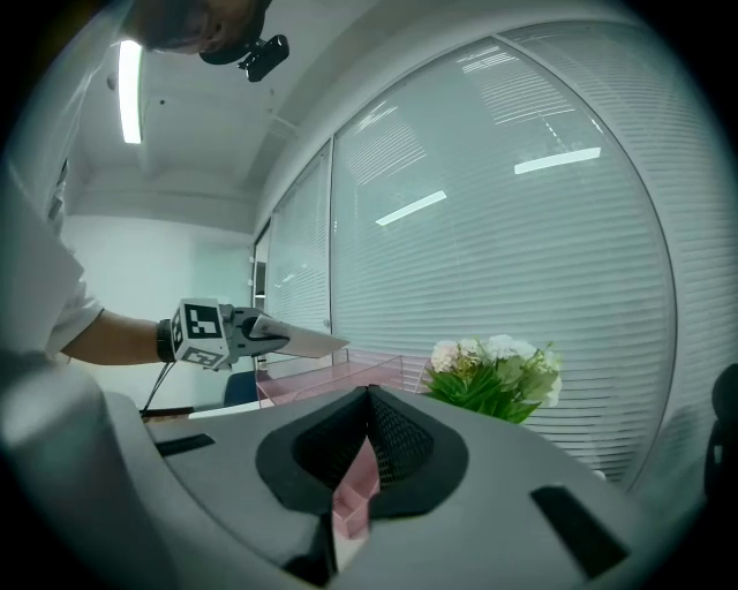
**Measure the straight-line distance from the spot at pixel (x=241, y=247) to the notebook at (x=301, y=340).
a. 2.77 m
b. 5.58 m
c. 3.93 m**
a. 2.77 m

**Guess how far the notebook at (x=301, y=340) is from the lens.
a. 0.55 m
b. 0.34 m
c. 0.21 m**
b. 0.34 m

**Figure out whether the spot at pixel (x=269, y=193) or the spot at pixel (x=462, y=290) is nearer the camera.
a. the spot at pixel (x=269, y=193)
b. the spot at pixel (x=462, y=290)**
b. the spot at pixel (x=462, y=290)

**What distance separates the spot at pixel (x=233, y=269) from the camera?
a. 1.50 m
b. 2.13 m
c. 1.06 m**
b. 2.13 m

**Is the distance from the camera to the spot at pixel (x=269, y=241) smaller than the distance from the camera to the spot at pixel (x=374, y=240)?
a. No
b. Yes**
a. No

**How far is the spot at pixel (x=330, y=158) located from the spot at pixel (x=233, y=269)?
a. 1.08 m
b. 2.14 m**
b. 2.14 m

**Give me the depth of the spot at pixel (x=330, y=158).
a. 0.09 m
b. 0.43 m
c. 0.20 m
d. 0.95 m**
d. 0.95 m

